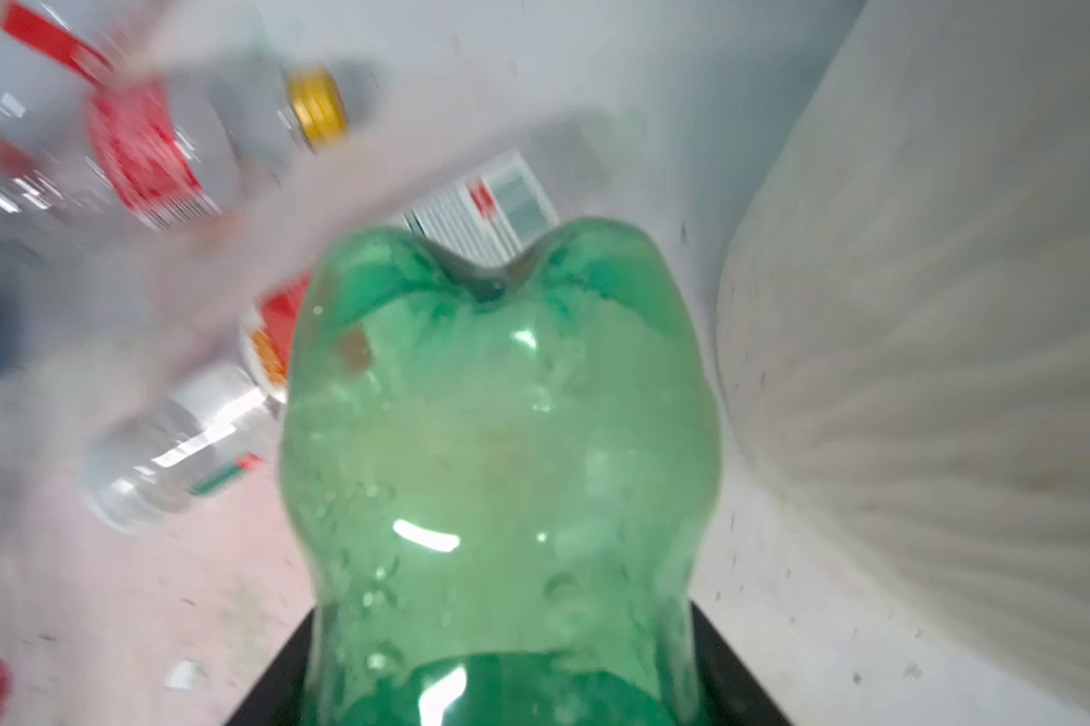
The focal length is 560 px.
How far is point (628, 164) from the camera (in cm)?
27.7
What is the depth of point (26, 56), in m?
0.270
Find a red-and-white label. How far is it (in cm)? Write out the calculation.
Position in the image: (142, 160)
Opposite edges: (105, 175), (178, 145)
Size in the image = sqrt((178 - 105)^2 + (175 - 145)^2) = 79 px
Physical size ≈ 3.2 cm
Depth = focal length * physical size / size in the image = 560 * 3.2 / 79 = 22.7 cm
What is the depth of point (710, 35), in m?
0.295
